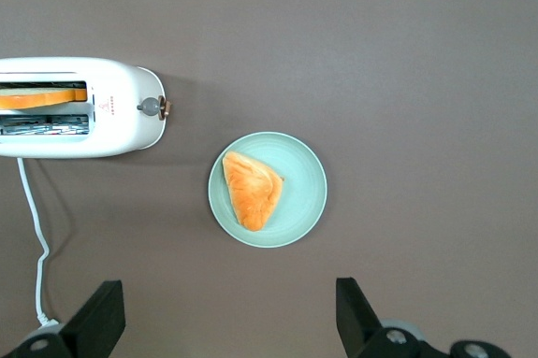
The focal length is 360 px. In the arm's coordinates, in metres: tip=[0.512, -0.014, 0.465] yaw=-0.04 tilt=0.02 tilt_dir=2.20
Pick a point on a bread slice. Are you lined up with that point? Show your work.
Bread slice: at (254, 184)
Spot straight below the gripper: (255, 152)
Gap right in the picture ≈ -0.001 m
Gap up in the picture ≈ -0.048 m
Picture right, in the arm's axes = (cos(yaw), sin(yaw)) = (cos(-0.04), sin(-0.04)) = (0.999, -0.040)
Picture up, in the arm's axes = (-sin(yaw), cos(yaw)) = (0.040, 0.999)
Move = gap right × picture right + gap up × picture up = -0.001 × (0.999, -0.040) + (-0.048) × (0.040, 0.999) = (-0.003, -0.048) m
New position = tip + move = (0.512, -0.014) + (-0.003, -0.048) = (0.509, -0.062) m
Distance to move = √((-0.003)² + (-0.048)²) = 0.048 m
Lined up (within 0.02 m)? 0.048 ≥ 0.02, so no
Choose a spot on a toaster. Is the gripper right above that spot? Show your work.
Toaster: at (122, 118)
Spot straight below the gripper: (255, 152)
Gap right in the picture ≈ -0.165 m
Gap up in the picture ≈ 0.066 m
Picture right, in the arm's axes = (cos(yaw), sin(yaw)) = (cos(-0.04), sin(-0.04)) = (0.999, -0.040)
Picture up, in the arm's axes = (-sin(yaw), cos(yaw)) = (0.040, 0.999)
Move = gap right × picture right + gap up × picture up = -0.165 × (0.999, -0.040) + 0.066 × (0.040, 0.999) = (-0.162, 0.073) m
New position = tip + move = (0.512, -0.014) + (-0.162, 0.073) = (0.350, 0.059) m
Distance to move = √((-0.162)² + 0.073²) = 0.178 m
Lined up (within 0.02 m)? 0.178 ≥ 0.02, so no
